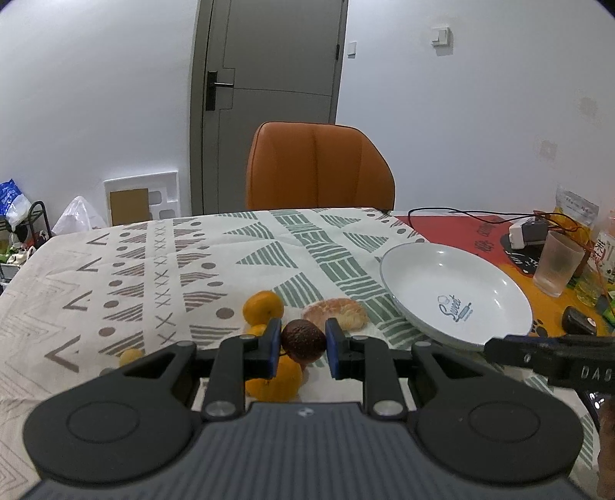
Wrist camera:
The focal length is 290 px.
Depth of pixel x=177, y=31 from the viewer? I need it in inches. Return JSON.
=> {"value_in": 41.8}
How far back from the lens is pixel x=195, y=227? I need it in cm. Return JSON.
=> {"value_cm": 44.2}
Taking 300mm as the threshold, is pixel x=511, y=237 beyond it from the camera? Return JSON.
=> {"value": true}
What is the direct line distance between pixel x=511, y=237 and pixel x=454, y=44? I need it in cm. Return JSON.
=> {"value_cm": 79.4}
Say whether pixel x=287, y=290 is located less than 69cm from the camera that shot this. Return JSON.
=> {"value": true}
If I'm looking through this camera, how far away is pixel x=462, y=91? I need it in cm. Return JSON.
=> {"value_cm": 79.1}
